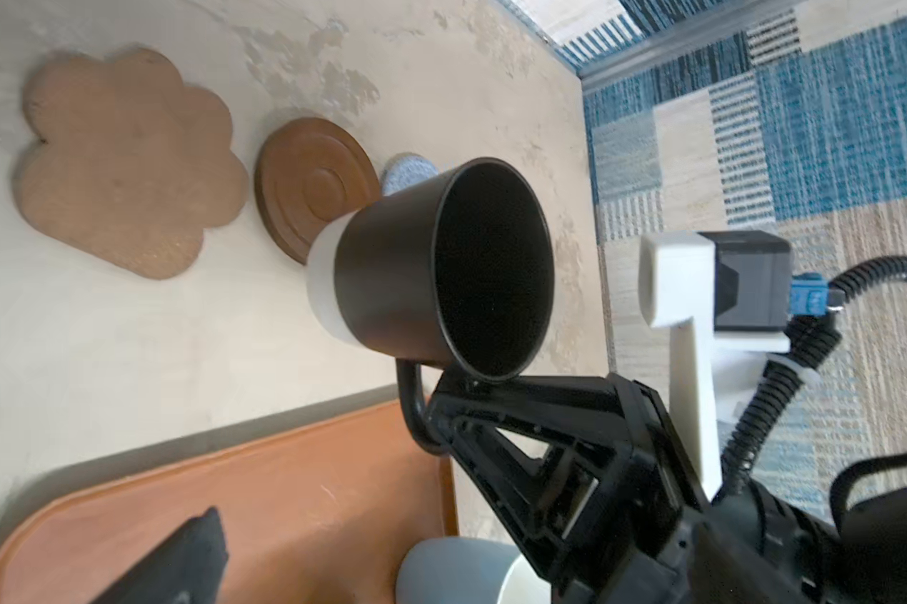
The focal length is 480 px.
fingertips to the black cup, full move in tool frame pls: Travel 0.7 cm to the left, 0.8 cm up and 9.9 cm forward.
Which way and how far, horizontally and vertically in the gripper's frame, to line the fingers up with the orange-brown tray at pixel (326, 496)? The sideways and vertical offset from the gripper's axis to the orange-brown tray at pixel (326, 496) is 8.8 cm to the left and 20.0 cm down.
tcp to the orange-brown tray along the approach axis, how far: 17.9 cm along the approach axis.
